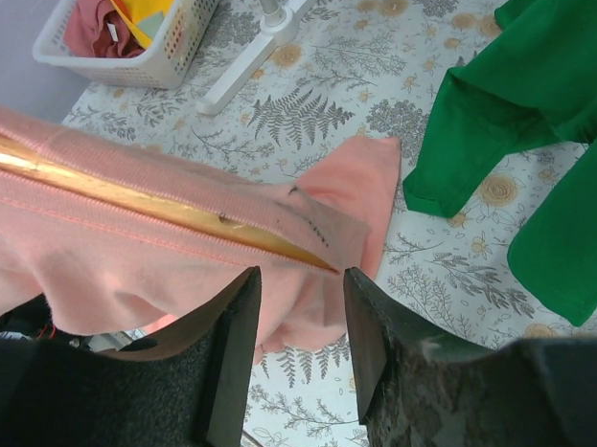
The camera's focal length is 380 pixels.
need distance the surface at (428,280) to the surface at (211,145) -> 0.366 m
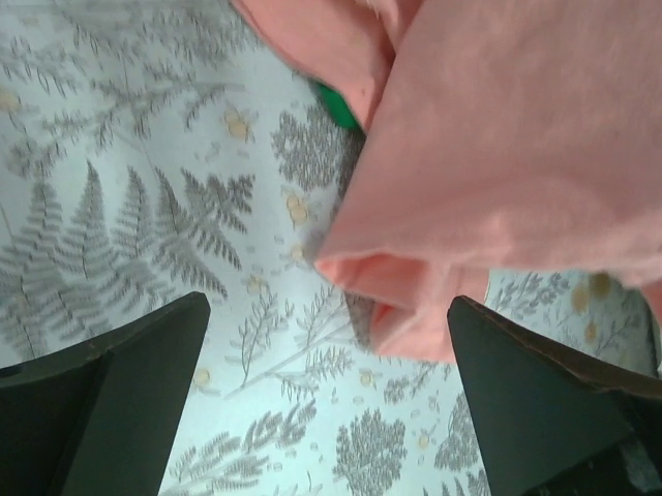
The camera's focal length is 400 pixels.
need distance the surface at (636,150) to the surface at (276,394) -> 0.219 m
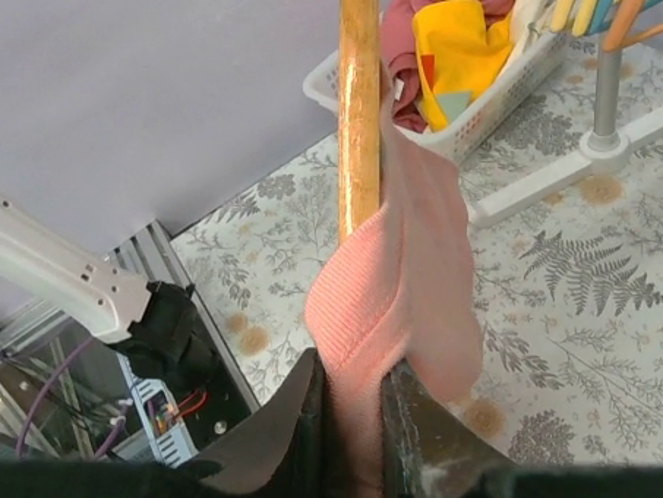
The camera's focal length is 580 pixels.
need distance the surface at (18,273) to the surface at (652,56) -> 0.813 m
